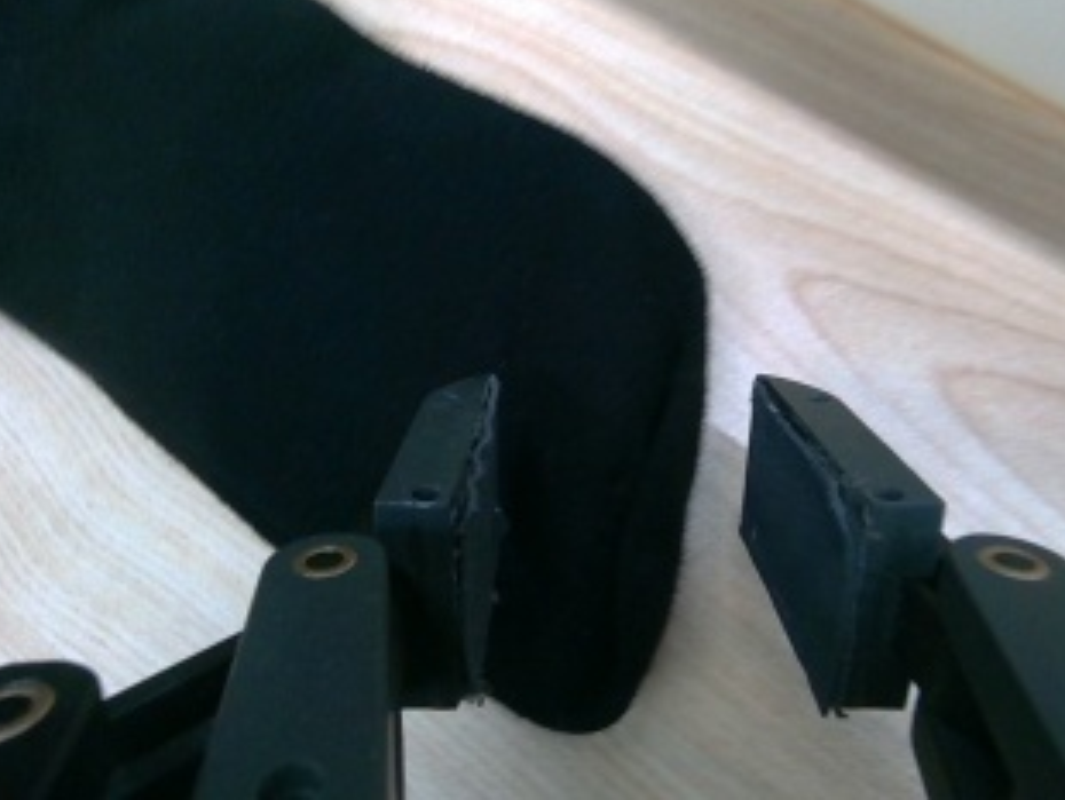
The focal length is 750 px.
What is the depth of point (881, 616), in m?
0.072
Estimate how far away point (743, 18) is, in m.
0.142
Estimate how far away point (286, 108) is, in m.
0.146
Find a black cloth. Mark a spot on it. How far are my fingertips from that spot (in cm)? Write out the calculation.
Where the fingertips would meet: at (621, 431), depth ~ 11.2 cm
Black cloth: at (283, 228), depth ~ 14.1 cm
Ahead = object depth - fingertip depth = 14.1 - 11.2 = 2.9 cm
Right of the fingertips ~ -6.2 cm
Down from the fingertips ~ -3.7 cm
Total distance = sqrt(ahead**2 + right**2 + down**2) = sqrt(2.9**2 + (-6.2)**2 + (-3.7)**2) = 7.8 cm
